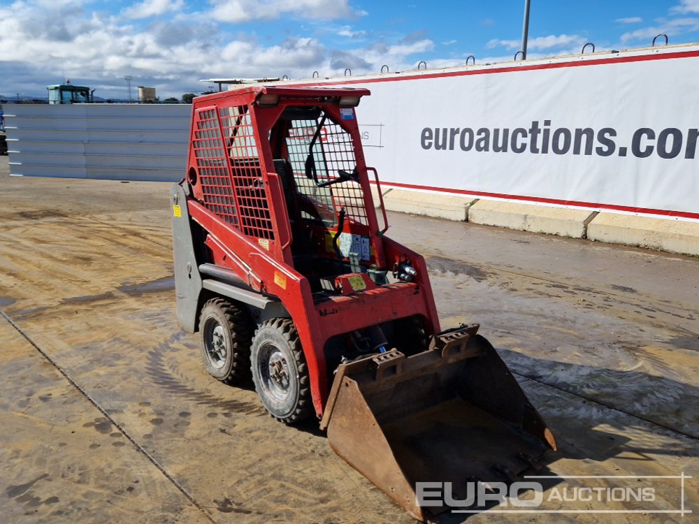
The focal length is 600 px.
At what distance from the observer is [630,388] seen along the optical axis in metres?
4.84

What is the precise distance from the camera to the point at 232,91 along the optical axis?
13.9 feet

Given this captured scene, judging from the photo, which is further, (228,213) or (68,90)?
(68,90)

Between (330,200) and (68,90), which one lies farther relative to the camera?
(68,90)

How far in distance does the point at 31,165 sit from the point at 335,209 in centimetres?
1650

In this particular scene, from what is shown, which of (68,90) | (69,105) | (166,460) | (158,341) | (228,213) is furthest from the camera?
(68,90)

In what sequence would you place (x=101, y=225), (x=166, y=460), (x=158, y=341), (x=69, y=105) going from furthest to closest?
(x=69, y=105) > (x=101, y=225) > (x=158, y=341) > (x=166, y=460)

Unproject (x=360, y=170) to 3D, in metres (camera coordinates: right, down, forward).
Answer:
(0.08, -0.70, 4.57)

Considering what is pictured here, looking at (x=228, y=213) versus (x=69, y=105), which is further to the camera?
(x=69, y=105)

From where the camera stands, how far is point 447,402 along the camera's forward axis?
4180mm

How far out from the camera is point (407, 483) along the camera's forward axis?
3.21 meters

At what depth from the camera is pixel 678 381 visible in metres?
4.95

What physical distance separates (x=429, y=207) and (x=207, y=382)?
347 inches

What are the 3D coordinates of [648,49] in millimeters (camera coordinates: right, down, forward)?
(4846, -3440, 9742)

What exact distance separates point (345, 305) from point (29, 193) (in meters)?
13.5

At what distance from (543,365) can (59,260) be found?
678cm

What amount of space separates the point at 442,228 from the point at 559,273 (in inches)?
139

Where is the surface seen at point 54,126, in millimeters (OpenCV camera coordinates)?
(-8759, -4042, 17859)

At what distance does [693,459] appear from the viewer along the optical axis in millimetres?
3852

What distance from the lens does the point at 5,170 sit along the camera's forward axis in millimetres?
19594

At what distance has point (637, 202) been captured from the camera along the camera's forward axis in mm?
10125

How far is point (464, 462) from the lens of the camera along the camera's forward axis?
360 centimetres

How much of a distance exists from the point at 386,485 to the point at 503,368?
3.84ft
